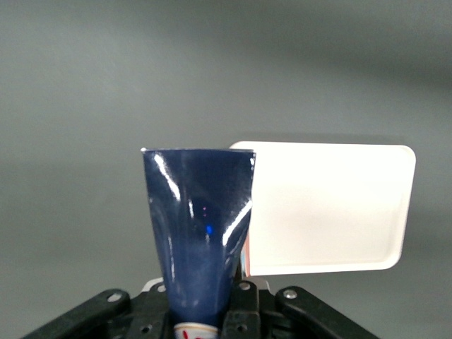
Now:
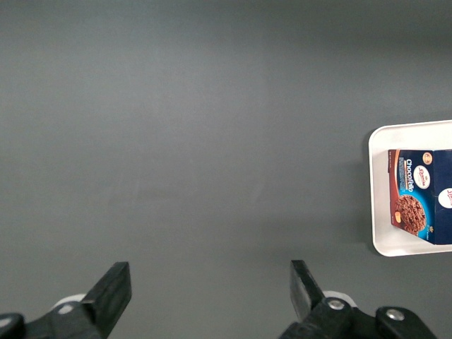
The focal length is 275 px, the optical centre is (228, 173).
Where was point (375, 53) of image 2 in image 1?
[226, 49]
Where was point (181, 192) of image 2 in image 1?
out of view
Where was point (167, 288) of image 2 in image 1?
out of view
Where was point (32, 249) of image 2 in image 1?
out of view
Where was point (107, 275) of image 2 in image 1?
on the gripper
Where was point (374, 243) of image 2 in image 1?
hidden
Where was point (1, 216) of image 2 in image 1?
out of view
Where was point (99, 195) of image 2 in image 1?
out of view
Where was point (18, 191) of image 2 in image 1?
out of view
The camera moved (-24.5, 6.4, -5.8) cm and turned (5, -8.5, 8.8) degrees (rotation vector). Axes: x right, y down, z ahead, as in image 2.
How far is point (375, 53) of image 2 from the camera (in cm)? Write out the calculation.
Match in image 1: (226, 49)
Lens distortion: small
Without the rotation = (226, 49) rotated by (-5, 8.5, -8.8) degrees = (250, 75)
Parallax in x = 250 - 375 = -125 px
Pixels from centre = 250 - 228 = 22 px
Depth = (focal length * move right - pixels from centre * move ahead) / parallax = (275 * (-24.5) - 22 * (-5.8)) / (-125) = (-6737.5 - (-127.6)) / (-125) = -6609.9 / (-125) = 52.9 cm
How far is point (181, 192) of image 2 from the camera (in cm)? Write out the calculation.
Match in image 1: out of view, so can't triangulate
Depth ≈ 55.1 cm
